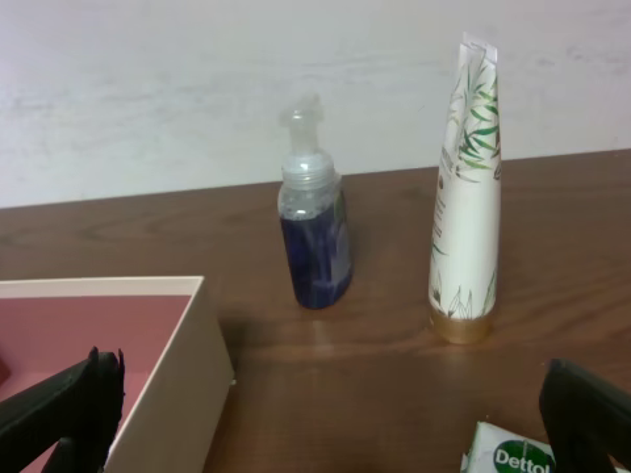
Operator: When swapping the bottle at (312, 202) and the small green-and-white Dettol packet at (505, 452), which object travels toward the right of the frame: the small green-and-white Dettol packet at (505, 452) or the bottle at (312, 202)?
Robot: the bottle
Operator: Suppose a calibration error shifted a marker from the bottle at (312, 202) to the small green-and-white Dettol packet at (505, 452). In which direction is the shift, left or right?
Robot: right
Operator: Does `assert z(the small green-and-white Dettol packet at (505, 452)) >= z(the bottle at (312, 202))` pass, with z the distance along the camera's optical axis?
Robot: no
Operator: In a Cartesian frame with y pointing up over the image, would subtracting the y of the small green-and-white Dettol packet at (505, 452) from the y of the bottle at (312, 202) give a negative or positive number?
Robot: positive
